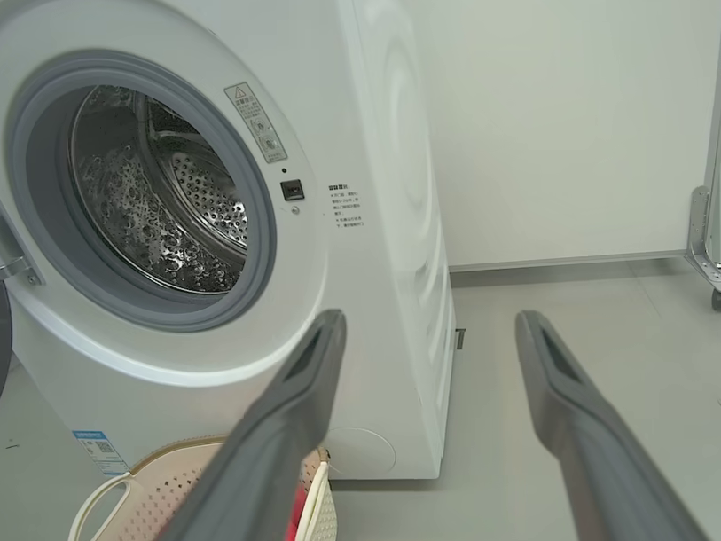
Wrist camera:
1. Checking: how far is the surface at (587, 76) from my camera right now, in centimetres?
78.7
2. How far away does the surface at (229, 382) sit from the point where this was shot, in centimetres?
55.2
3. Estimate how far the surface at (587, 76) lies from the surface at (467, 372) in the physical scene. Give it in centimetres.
60.4
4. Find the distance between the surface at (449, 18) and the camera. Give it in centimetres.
80.6
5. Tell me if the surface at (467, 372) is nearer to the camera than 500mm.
no
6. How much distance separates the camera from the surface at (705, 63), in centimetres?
72.3
